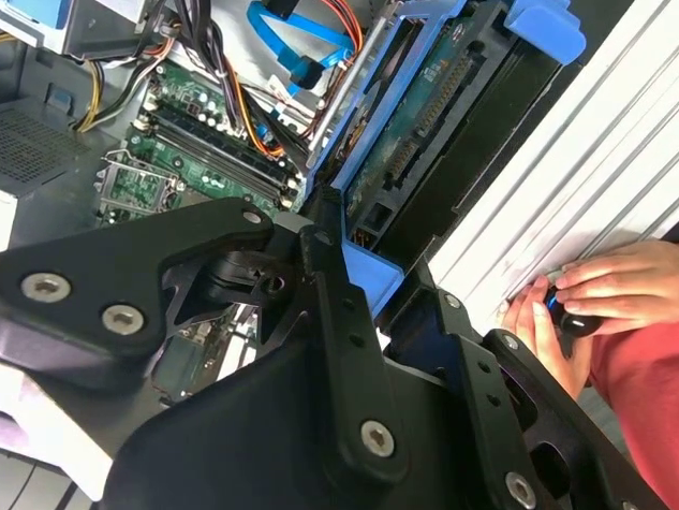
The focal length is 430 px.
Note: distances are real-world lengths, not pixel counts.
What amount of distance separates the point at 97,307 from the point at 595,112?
46.2 cm

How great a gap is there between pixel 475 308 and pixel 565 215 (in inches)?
5.72

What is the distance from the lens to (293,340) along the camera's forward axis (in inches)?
3.38

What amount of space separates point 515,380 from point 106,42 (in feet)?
1.008

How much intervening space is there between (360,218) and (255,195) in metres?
0.311

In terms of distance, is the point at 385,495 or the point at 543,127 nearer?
the point at 385,495

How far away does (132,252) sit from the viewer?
78 mm

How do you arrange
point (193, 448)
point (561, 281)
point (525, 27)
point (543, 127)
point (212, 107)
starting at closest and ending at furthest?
point (193, 448), point (525, 27), point (212, 107), point (543, 127), point (561, 281)

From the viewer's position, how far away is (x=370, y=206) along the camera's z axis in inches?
5.12

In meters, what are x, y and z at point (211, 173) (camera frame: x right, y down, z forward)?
(-0.125, -0.080, 0.416)

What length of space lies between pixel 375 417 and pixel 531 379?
58mm

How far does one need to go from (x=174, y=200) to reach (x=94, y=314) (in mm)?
396

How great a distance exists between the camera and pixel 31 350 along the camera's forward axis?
0.059m

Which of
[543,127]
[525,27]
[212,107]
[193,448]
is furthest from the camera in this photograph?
[543,127]

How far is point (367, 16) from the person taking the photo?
36.0cm

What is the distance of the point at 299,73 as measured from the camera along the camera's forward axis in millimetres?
202

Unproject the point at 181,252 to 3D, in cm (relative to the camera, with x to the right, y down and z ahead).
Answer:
(-3.2, 0.0, 8.5)

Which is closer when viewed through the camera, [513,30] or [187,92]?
[513,30]

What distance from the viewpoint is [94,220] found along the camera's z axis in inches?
17.87

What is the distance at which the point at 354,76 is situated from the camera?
9.85 inches

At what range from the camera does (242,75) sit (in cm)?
39.0

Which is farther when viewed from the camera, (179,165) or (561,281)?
(561,281)

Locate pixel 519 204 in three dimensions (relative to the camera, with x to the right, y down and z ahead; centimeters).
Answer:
(19.0, -5.3, 44.8)
